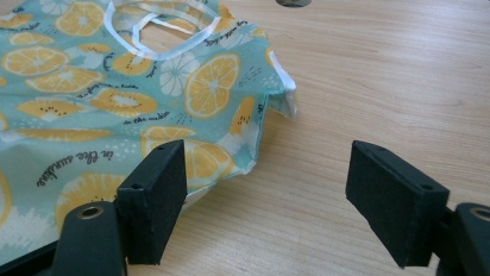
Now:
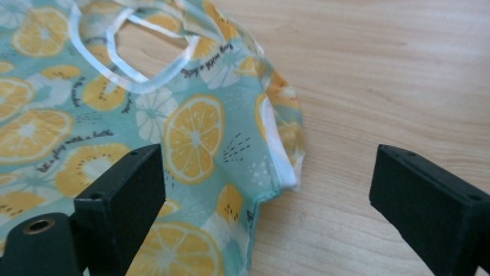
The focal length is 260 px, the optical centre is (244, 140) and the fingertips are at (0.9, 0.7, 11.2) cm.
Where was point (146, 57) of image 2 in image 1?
[165, 48]
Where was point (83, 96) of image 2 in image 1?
[113, 65]
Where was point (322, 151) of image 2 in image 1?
[311, 117]
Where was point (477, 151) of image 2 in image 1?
[432, 122]
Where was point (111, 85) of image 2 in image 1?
[137, 58]
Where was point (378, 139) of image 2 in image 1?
[355, 111]
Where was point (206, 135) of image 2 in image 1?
[223, 79]
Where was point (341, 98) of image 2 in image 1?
[327, 83]
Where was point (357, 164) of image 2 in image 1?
[338, 126]
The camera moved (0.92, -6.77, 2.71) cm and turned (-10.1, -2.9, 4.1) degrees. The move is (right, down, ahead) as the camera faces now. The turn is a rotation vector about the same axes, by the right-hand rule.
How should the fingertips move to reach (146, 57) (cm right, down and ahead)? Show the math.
In image 1: (165, 48)
Lens distortion: small
With the camera's turn undone = (165, 48) rotated by (10.1, 2.9, -4.1) degrees = (165, 0)
Parallax in y = 0 - 57 = -57 px
Pixels from centre = 0 - 140 = -140 px
Depth = (focal length · move down - pixels from centre · move ahead) / parallax = (260 · (-6.77) - (-140) · 2.71) / (-57) = (-1760.2 - (-379.4)) / (-57) = -1380.8 / (-57) = 24.2 cm
Right of the camera = (x - centre x) · depth / focal length = (146 - 244) · 24.2 / 260 = -9.1 cm
Down from the camera = (y - centre y) · depth / focal length = (57 - 140) · 24.2 / 260 = -7.7 cm
From the fingertips = (right, down, depth) - fingertips = (-9.1, -7.7, 24.2) - (0.9, 0.7, 11.2) = (-10.0, -8.4, 13.0) cm
If I closed now, would that point be between the fingertips? no
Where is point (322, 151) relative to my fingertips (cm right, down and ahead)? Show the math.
In image 1: (311, 117)
Lens distortion: small
With the camera's turn undone = (311, 117) rotated by (10.1, 2.9, -4.1) degrees = (324, 63)
Parallax in y = 63 - 151 = -88 px
Pixels from centre = 63 - 140 = -77 px
Depth = (focal length · move down - pixels from centre · move ahead) / parallax = (260 · (-6.77) - (-77) · 2.71) / (-88) = (-1760.2 - (-208.67)) / (-88) = -1551.53 / (-88) = 17.6 cm
Right of the camera = (x - centre x) · depth / focal length = (322 - 244) · 17.6 / 260 = 5.3 cm
Down from the camera = (y - centre y) · depth / focal length = (151 - 140) · 17.6 / 260 = 0.7 cm
From the fingertips = (right, down, depth) - fingertips = (5.3, 0.7, 17.6) - (0.9, 0.7, 11.2) = (4.4, 0.0, 6.4) cm
If I closed now, would that point be between the fingertips? no
